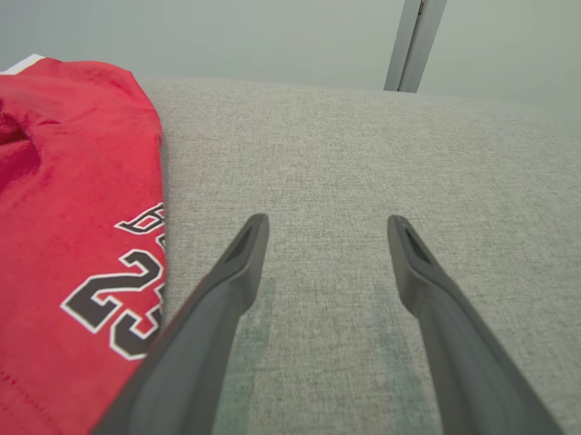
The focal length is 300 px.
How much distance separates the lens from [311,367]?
10.5 centimetres

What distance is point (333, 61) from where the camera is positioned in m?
0.565

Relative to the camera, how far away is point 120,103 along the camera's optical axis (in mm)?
186

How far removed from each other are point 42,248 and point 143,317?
48 mm

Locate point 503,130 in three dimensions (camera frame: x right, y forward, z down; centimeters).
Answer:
(18.6, 23.6, -7.6)

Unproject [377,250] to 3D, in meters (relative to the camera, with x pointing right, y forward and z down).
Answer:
(0.042, 0.139, 0.016)

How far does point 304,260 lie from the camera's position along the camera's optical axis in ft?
0.442

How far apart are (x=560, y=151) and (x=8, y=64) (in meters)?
0.883

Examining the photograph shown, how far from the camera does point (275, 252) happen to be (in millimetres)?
137

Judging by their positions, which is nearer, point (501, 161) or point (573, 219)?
point (573, 219)

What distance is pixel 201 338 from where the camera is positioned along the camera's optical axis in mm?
68

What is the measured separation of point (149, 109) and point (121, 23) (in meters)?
0.488

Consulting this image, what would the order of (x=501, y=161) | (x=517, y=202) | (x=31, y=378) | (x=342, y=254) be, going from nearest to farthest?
(x=31, y=378) < (x=342, y=254) < (x=517, y=202) < (x=501, y=161)

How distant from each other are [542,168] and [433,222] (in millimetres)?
120

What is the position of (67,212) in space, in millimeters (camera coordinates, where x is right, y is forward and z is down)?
(-89, 124, -2)

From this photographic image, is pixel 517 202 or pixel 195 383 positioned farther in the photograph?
pixel 517 202

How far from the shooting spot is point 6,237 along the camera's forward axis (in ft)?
0.377

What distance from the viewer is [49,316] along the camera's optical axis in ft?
0.336

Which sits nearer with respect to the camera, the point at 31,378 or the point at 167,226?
the point at 31,378

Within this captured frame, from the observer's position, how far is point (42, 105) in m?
0.159

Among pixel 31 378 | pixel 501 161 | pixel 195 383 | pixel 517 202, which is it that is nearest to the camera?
pixel 195 383

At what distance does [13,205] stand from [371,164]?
179 millimetres

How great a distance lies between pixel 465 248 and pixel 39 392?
173mm
